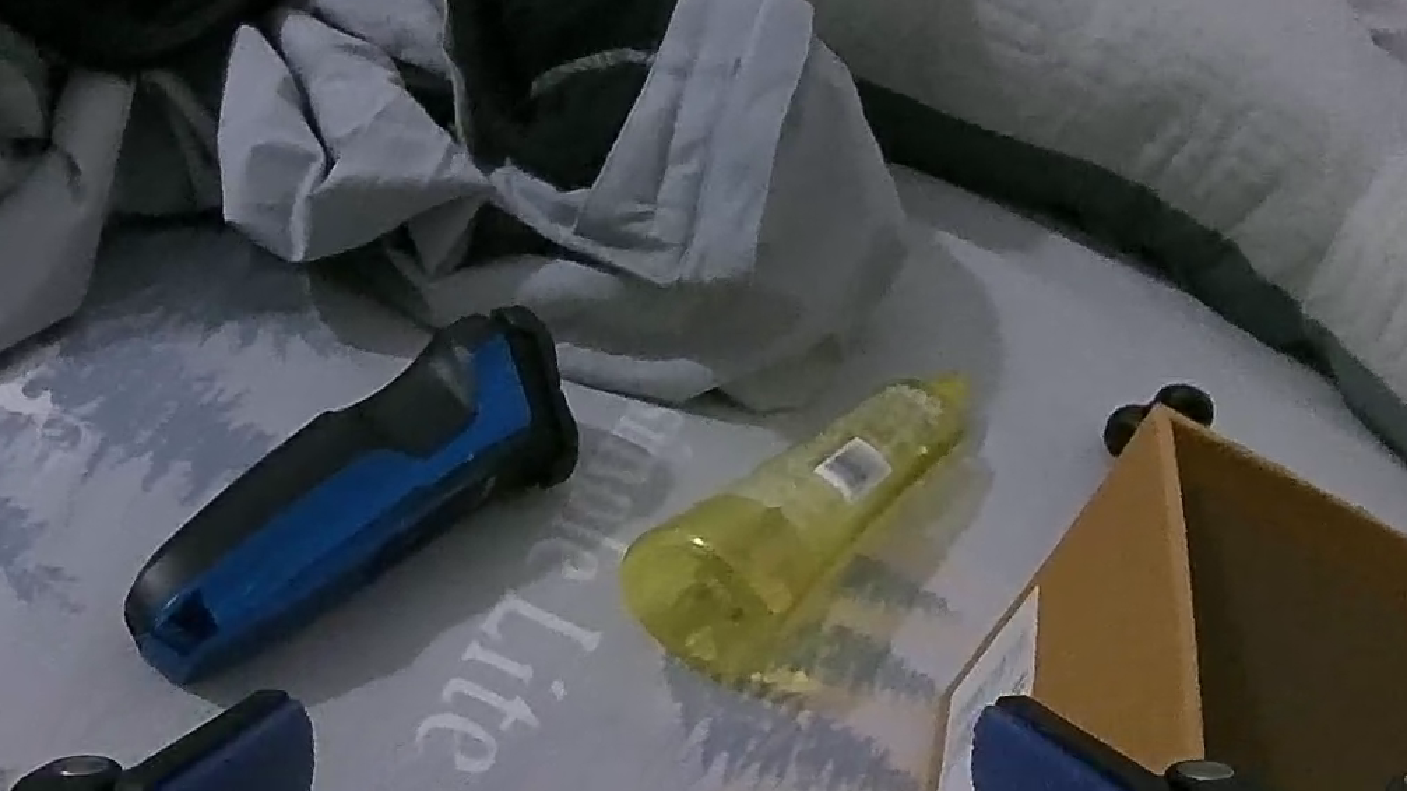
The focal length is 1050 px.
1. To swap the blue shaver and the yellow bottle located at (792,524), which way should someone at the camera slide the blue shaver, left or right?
Right.
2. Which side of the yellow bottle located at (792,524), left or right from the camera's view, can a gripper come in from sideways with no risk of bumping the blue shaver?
Right.
